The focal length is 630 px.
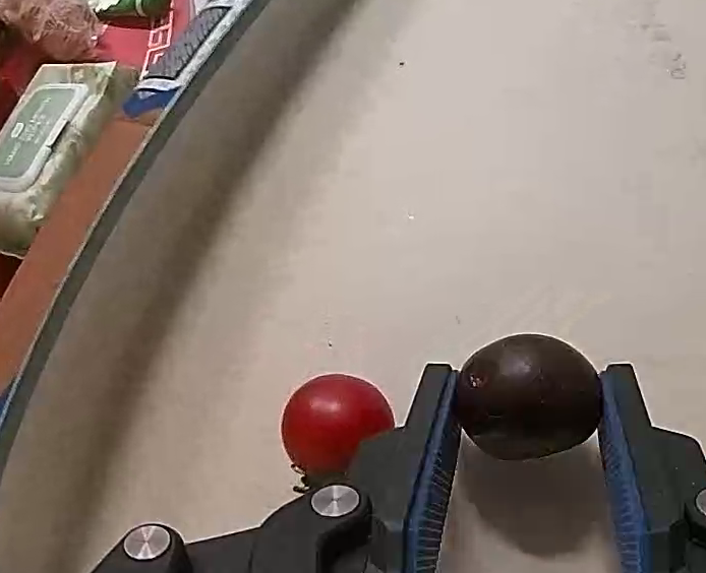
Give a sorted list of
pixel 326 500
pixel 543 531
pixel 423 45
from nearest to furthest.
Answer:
pixel 326 500 → pixel 543 531 → pixel 423 45

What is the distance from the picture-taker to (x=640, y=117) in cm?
16.7

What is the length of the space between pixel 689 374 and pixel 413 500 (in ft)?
0.28

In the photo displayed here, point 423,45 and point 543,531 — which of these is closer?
point 543,531

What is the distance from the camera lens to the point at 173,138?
0.15 metres

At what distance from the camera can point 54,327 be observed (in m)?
0.13

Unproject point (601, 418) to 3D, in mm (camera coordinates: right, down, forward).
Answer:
(46, 26, 110)

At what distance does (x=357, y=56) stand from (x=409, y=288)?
0.284ft

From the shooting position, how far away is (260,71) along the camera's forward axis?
177 mm

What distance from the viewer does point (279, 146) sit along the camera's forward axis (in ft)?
0.60

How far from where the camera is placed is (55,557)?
0.444 ft

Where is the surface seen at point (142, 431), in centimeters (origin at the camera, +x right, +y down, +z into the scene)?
(-5.5, 3.7, 15.2)

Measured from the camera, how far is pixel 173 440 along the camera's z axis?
0.489 feet

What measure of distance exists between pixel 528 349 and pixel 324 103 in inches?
4.41

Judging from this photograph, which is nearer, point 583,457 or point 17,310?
point 583,457

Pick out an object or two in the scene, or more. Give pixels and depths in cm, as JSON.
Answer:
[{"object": "red cherry tomato", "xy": [336, 420], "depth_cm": 12.0}, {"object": "cream tray", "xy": [626, 98], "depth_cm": 17.0}, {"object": "dark purple plum", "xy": [529, 409], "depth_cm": 10.7}]

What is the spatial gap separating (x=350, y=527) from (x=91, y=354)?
88mm

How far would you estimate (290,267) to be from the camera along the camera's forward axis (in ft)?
0.54
